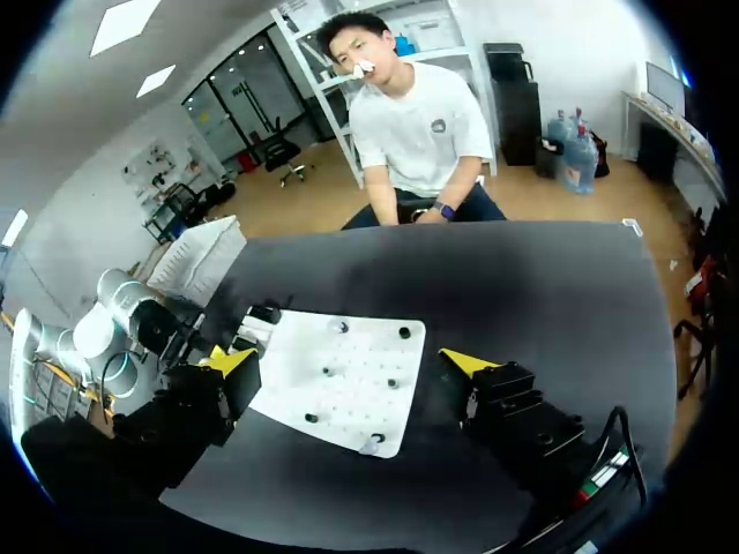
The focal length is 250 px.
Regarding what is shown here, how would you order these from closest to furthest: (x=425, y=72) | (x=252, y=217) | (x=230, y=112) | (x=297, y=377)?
(x=297, y=377), (x=425, y=72), (x=252, y=217), (x=230, y=112)

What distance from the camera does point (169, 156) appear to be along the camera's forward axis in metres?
3.024

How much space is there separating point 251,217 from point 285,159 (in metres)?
0.809

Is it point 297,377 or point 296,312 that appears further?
point 296,312

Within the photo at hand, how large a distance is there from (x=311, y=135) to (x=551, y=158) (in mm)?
3537

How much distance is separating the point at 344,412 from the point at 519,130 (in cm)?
211.0

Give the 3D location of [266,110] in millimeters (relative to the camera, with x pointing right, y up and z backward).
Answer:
(-1534, 2717, -3322)

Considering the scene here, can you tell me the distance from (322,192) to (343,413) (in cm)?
239.6

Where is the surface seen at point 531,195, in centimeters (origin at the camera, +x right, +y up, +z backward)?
(122.9, 51.7, -133.5)

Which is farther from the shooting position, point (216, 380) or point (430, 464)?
point (430, 464)

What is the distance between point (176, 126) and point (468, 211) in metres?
5.040

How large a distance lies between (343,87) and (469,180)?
1691mm

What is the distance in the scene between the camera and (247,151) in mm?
4002

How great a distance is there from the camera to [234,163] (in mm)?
4218

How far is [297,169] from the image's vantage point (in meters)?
2.890

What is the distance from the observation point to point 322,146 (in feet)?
11.792

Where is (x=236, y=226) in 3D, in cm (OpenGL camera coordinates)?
(-30.0, 10.7, -55.5)

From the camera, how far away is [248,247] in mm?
574

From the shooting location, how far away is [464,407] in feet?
0.231

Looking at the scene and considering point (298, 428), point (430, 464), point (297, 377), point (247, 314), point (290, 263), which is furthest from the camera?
point (290, 263)

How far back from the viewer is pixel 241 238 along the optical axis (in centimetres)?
57.8

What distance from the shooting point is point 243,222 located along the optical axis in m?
2.734

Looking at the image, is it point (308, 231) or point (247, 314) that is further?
point (308, 231)
